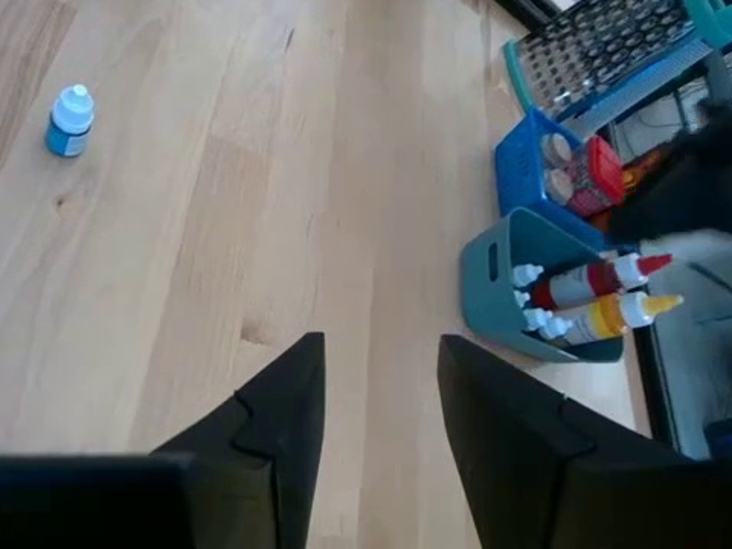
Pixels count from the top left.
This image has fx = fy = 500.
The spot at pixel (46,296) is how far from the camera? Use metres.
0.23 m.
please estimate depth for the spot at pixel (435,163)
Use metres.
0.46 m.
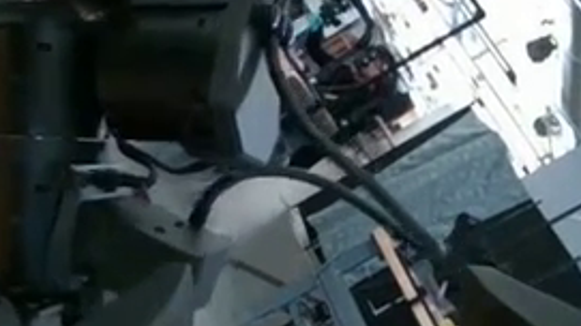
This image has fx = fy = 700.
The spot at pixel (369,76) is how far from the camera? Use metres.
4.00 m.
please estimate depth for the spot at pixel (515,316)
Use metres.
0.09 m.
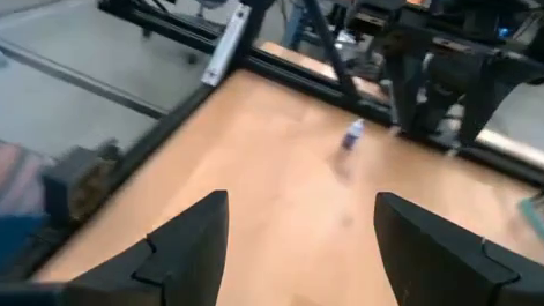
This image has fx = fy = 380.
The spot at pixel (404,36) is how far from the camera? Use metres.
0.28 m.
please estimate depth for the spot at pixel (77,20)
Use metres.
2.54 m.
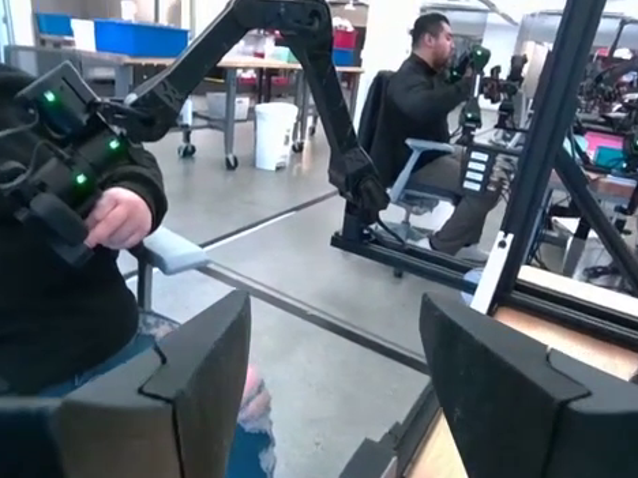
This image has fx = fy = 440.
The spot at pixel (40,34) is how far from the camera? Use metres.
3.62 m.
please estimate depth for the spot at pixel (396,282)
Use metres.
2.53 m.
